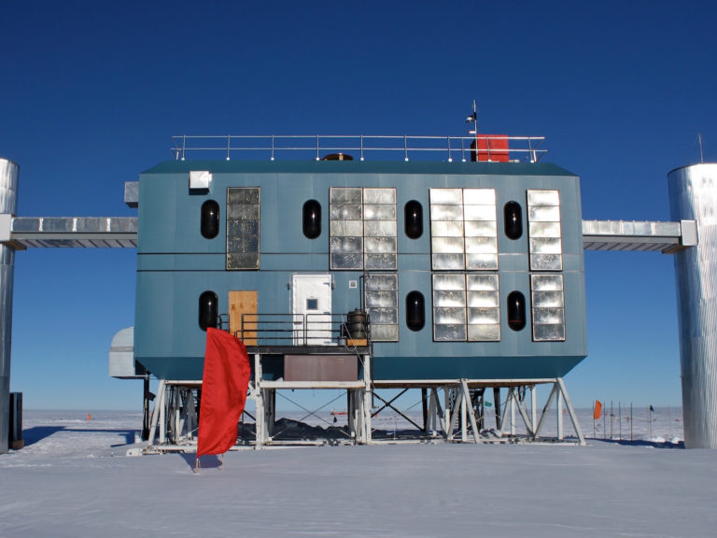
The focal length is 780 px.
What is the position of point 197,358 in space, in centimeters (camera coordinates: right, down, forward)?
(-602, 333, 2906)

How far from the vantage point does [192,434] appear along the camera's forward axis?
122 ft

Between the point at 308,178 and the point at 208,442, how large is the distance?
14658 mm

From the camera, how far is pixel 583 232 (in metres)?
32.0

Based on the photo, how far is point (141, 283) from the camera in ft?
96.9

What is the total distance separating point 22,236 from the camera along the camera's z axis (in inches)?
1243

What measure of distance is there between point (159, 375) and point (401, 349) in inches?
367

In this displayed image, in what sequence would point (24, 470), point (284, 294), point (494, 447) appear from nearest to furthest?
point (24, 470)
point (494, 447)
point (284, 294)

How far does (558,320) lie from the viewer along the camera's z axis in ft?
99.6

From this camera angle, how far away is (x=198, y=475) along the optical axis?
17047 mm

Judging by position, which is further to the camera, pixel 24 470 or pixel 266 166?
pixel 266 166

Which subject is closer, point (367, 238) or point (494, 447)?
point (494, 447)

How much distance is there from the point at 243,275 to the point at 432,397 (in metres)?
12.1

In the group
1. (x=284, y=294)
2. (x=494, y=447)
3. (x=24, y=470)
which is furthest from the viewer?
(x=284, y=294)

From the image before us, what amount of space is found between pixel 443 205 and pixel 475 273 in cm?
291

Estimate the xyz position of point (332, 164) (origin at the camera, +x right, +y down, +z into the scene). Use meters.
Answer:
(-1.01, -4.08, 30.59)

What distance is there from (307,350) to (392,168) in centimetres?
820

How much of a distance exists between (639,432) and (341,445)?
44.3 meters

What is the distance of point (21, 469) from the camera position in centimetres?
1880

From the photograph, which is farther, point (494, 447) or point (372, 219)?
point (372, 219)

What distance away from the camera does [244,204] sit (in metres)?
29.9

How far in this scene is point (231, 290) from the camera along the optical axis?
96.5 ft

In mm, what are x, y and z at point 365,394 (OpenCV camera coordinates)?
(248, 4482, 27909)
